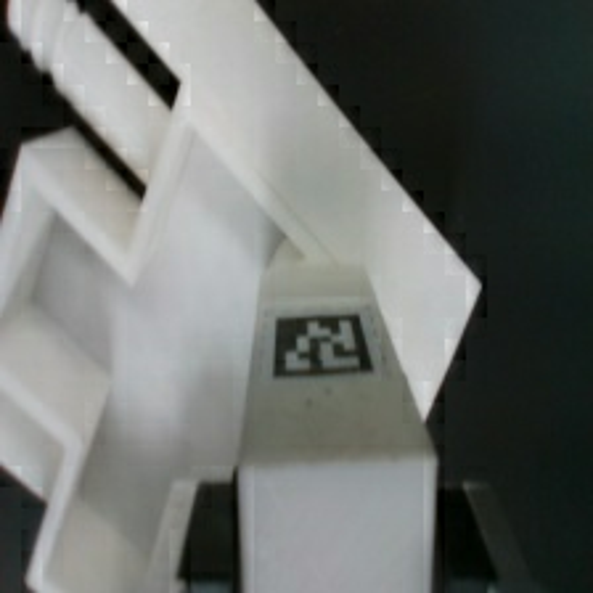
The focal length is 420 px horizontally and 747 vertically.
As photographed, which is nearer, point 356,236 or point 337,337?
point 337,337

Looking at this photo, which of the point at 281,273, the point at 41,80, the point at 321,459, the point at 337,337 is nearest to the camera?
the point at 321,459

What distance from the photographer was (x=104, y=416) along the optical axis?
0.503 ft

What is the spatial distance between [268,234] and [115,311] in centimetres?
5.6

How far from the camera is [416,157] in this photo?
14.6cm

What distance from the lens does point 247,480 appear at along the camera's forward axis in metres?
0.063

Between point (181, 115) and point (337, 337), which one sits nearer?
point (337, 337)

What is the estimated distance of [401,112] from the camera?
0.471ft

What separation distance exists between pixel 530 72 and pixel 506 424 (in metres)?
0.075

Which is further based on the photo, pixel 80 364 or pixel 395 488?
pixel 80 364

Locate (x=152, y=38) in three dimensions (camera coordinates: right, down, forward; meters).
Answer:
(-0.038, -0.037, 0.109)

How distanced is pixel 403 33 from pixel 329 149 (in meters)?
0.044

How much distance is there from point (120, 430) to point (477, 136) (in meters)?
0.141

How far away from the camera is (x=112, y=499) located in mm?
159

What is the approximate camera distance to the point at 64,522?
152mm

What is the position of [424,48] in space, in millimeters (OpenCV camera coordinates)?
(42, -46, 141)

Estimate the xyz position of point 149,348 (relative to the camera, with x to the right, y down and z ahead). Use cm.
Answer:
(-5.4, 1.1, 15.0)

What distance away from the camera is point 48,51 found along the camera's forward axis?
0.120 metres

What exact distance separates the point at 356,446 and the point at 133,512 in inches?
4.88

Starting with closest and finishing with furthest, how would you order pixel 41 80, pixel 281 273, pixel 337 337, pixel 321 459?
pixel 321 459 → pixel 337 337 → pixel 281 273 → pixel 41 80

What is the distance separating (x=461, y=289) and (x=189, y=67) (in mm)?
85

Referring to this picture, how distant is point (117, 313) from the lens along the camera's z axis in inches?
5.80

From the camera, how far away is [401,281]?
0.123 metres
